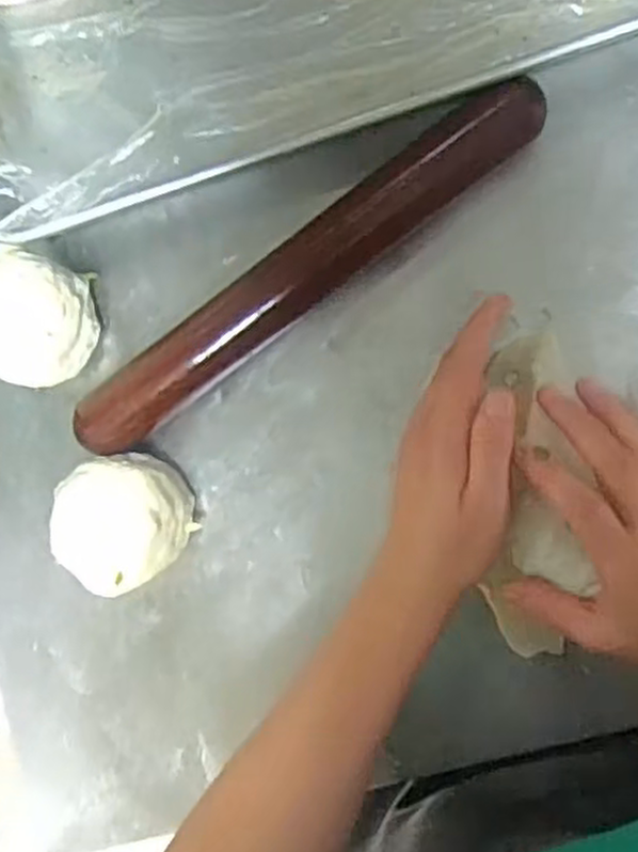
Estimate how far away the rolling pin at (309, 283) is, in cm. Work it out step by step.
Endpoints: (82, 447), (542, 89)
Physical span: about 33.8 cm
Span in the image = sqrt((542 - 82)^2 + (447 - 89)^2) = 583 px
Focal length: about 800 px
Distance from the camera = focal length * physical span / span in the image = 800 * 33.8 / 583 = 46.4 cm
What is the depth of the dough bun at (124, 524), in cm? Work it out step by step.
Endpoints: (48, 526), (200, 526)
Physical span: about 8.9 cm
Span in the image = 200 - 48 = 152 px
Distance from the camera = focal length * physical span / span in the image = 800 * 8.9 / 152 = 46.8 cm
